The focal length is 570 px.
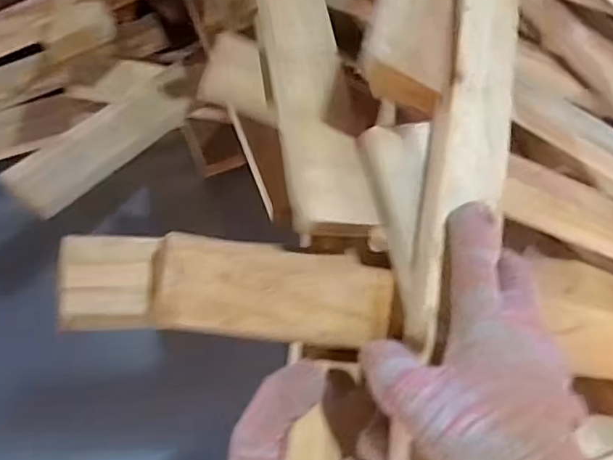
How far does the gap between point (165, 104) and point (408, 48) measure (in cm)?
27.8

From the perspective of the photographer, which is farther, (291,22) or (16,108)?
(16,108)

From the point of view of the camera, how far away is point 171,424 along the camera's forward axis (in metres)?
0.55

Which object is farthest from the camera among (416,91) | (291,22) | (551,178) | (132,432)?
(132,432)

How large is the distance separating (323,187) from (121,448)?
341mm

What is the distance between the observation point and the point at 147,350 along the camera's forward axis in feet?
1.84

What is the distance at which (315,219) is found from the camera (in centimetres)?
34.6

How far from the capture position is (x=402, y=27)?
13.85 inches

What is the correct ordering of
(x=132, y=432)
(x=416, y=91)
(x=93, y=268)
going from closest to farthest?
(x=93, y=268) → (x=416, y=91) → (x=132, y=432)

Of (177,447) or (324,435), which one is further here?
(177,447)

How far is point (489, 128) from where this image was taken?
0.38 meters

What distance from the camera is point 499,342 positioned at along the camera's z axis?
29.2 centimetres

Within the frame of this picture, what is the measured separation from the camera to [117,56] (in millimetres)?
664

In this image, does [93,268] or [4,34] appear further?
[4,34]

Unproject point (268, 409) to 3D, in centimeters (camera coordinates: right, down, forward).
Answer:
(-2.1, 10.0, 32.2)

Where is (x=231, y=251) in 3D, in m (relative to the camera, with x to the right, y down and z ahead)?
(-0.041, 0.012, 0.316)

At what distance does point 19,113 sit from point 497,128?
518mm

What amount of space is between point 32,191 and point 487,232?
1.155 feet

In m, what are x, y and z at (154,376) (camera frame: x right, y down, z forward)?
(-0.147, 0.141, 0.556)

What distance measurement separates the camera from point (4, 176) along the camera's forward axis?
0.46m

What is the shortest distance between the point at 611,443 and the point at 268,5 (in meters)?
0.48

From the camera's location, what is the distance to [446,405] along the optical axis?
275 millimetres

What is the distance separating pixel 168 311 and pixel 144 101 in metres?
0.29
